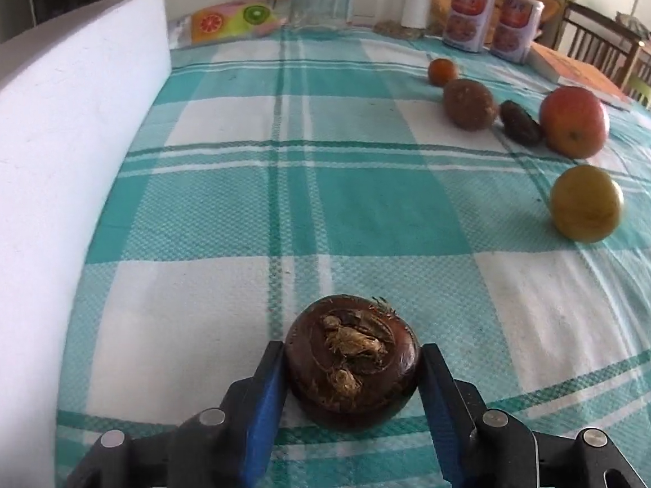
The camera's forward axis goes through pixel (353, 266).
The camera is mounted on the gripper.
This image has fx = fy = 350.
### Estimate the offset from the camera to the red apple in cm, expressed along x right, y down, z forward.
(18.4, -12.3, 22.6)

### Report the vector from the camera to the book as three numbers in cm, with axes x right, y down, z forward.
(34.1, -30.7, 41.9)

